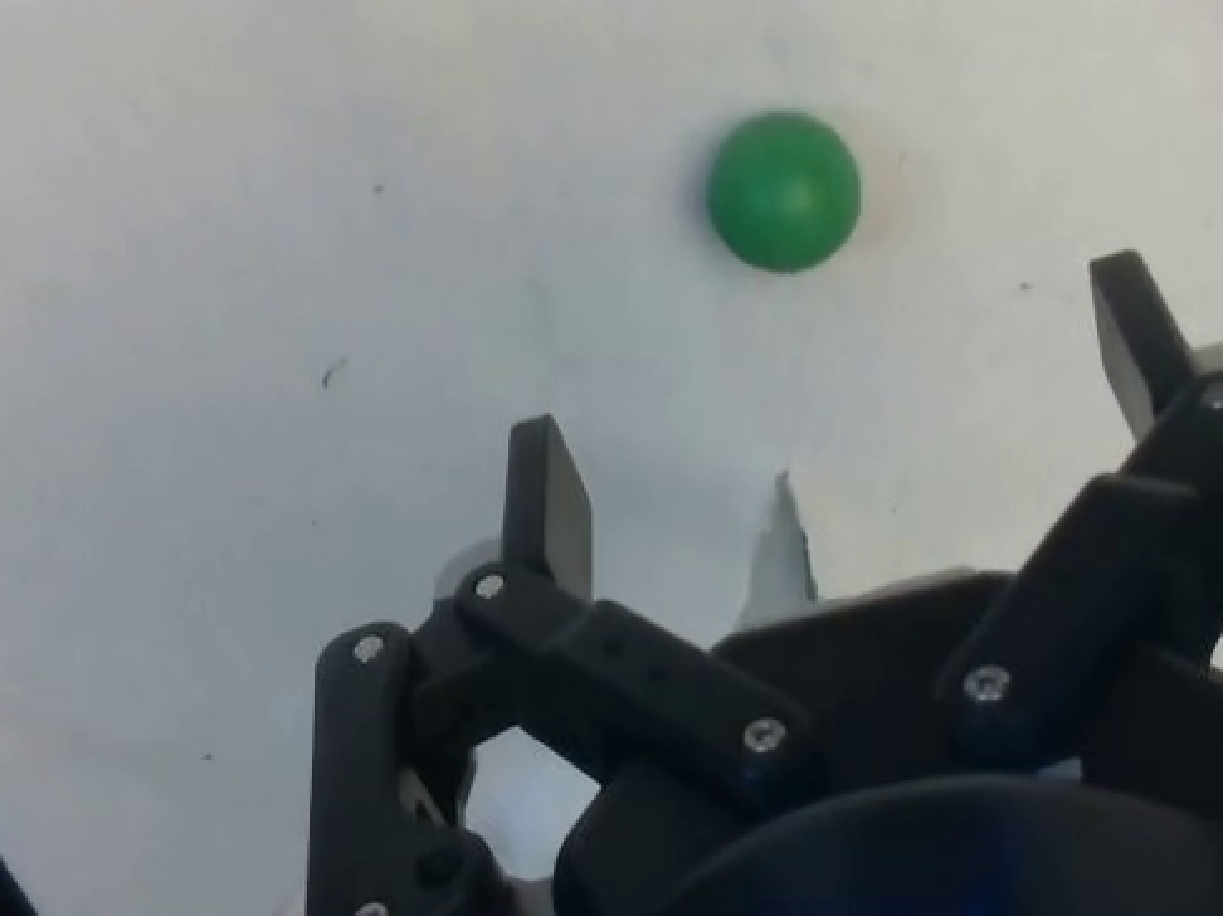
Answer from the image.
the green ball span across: 4.2 centimeters
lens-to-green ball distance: 41.7 centimeters
